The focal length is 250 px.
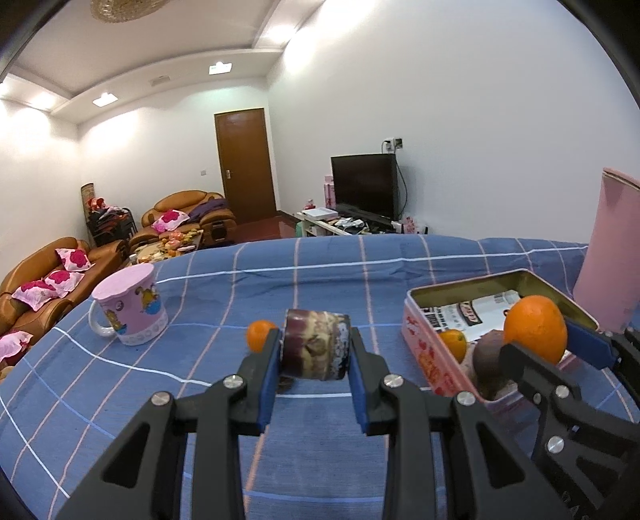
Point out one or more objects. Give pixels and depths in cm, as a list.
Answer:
- blue checked tablecloth (320, 272): 31.8 cm
- purple-brown fruit chunk (316, 349): 9.9 cm
- pink cartoon mug (130, 312): 24.0 cm
- tin (424, 348): 19.0 cm

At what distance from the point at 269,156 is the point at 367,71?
2.913 meters

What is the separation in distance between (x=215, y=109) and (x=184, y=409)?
4.622 metres

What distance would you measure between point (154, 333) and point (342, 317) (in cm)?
28.4

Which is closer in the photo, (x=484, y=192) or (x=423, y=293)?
(x=423, y=293)

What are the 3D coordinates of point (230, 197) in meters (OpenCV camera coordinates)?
(-1.436, -1.318, 3.959)

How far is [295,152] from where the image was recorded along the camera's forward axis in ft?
10.203

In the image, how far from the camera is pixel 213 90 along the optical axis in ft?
10.260

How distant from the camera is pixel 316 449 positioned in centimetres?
14.1

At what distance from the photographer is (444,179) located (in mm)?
1201

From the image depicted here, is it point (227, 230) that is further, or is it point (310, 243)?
point (227, 230)

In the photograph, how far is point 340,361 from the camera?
100mm

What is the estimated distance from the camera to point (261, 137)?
3.801 m

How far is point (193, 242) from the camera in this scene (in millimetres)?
1926

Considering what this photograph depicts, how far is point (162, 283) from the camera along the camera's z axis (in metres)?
0.365

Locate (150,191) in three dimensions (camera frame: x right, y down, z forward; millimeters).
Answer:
(-2733, -1385, 3281)

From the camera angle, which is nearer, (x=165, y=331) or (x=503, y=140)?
(x=165, y=331)

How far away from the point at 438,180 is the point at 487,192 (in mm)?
341
